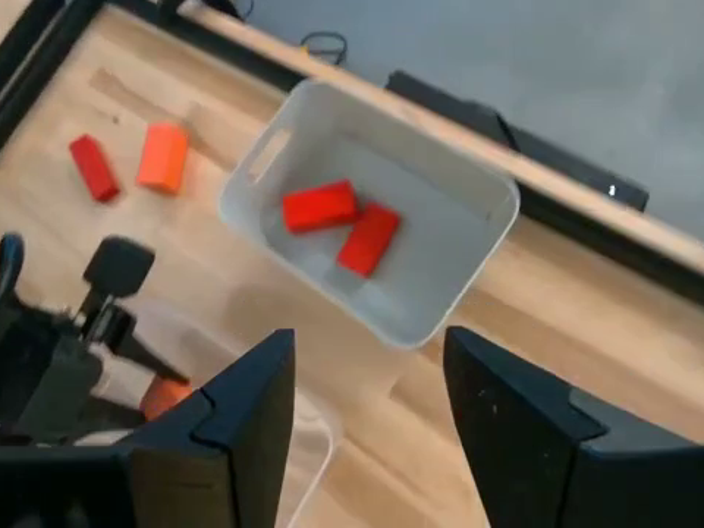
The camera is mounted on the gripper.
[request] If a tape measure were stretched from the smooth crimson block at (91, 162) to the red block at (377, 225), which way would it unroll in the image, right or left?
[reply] Right.
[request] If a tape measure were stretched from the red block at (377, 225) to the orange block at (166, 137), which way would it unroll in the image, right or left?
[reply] Left.
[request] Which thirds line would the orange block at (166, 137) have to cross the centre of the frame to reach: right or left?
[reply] Right.
